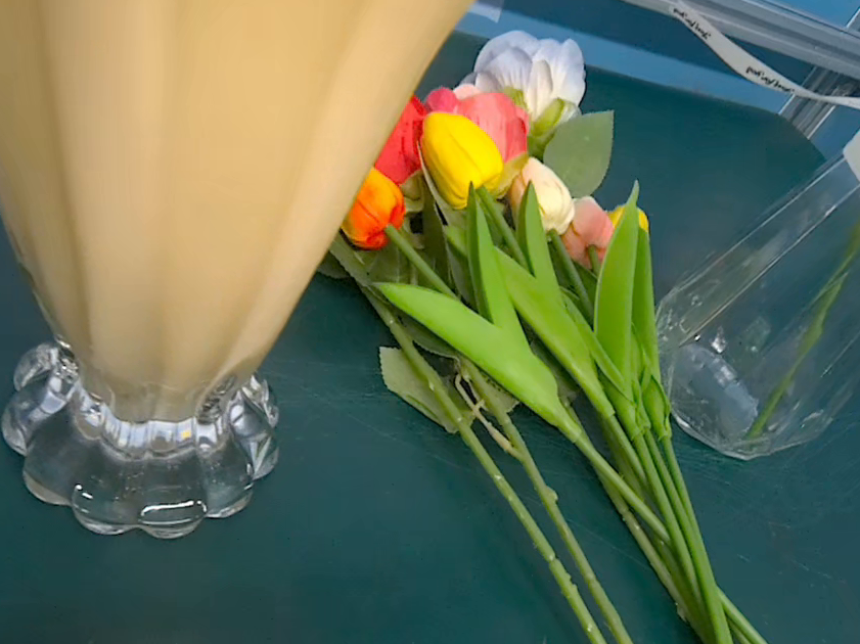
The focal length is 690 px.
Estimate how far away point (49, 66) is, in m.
0.110
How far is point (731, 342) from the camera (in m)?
0.341
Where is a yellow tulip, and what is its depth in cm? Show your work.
Position in the image: (461, 156)
Edges: (427, 116), (480, 187)
Span in pixels = sqrt((480 - 427)^2 + (187 - 116)^2) = 89 px
True span ≈ 4.0 cm
Depth = focal length * true span / span in pixels = 690 * 4.0 / 89 = 31.0 cm
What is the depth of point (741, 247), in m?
0.338
